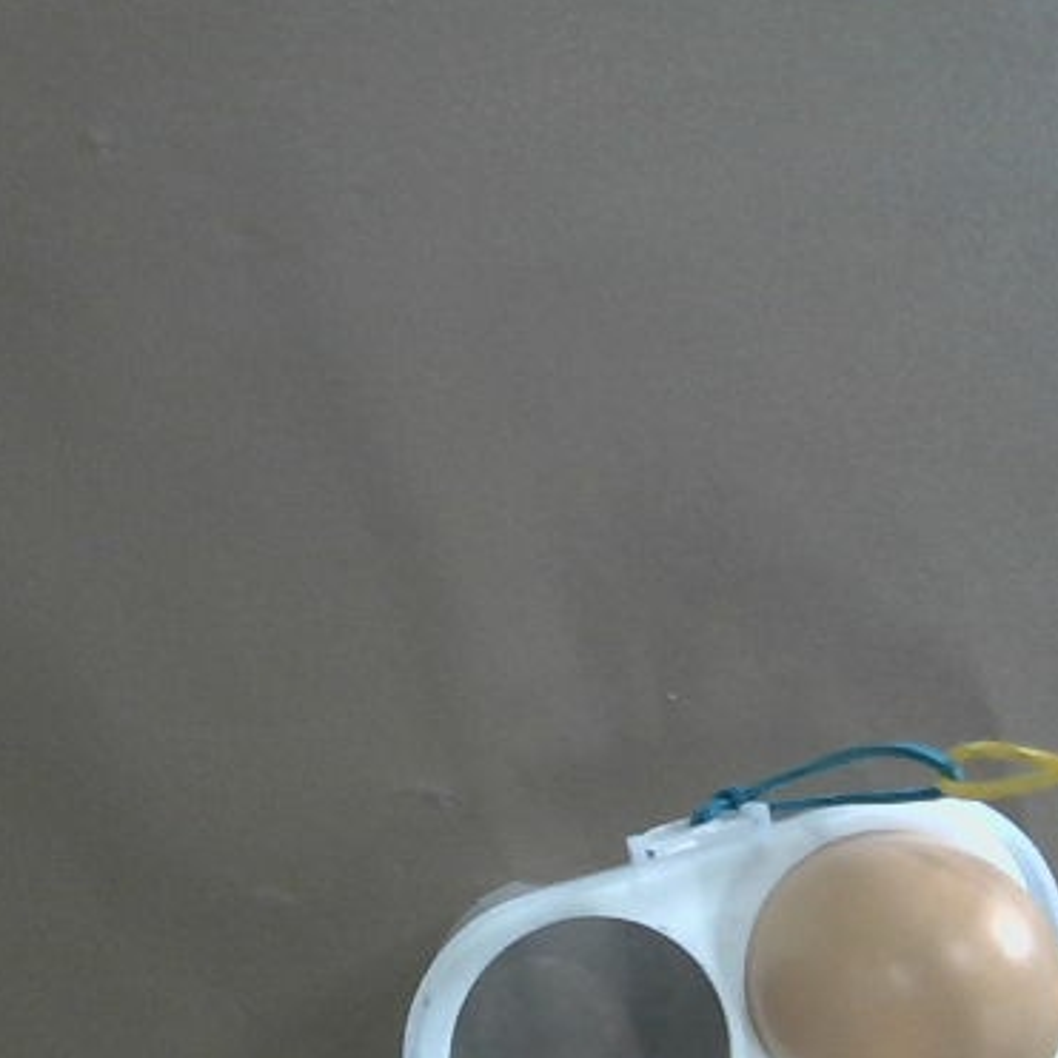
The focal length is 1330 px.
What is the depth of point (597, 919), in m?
0.21
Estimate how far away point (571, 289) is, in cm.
23.7
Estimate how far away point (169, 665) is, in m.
0.23
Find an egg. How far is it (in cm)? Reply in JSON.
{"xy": [908, 985], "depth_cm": 18.7}
